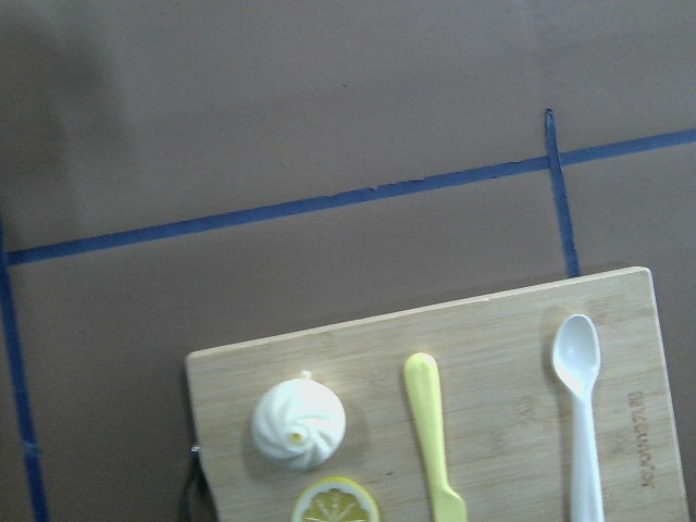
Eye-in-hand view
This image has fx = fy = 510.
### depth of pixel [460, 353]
Approximately 352 millimeters.

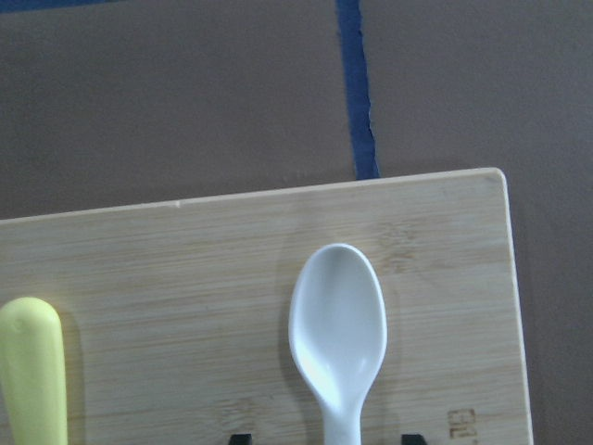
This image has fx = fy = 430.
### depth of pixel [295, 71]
Approximately 171 millimeters.

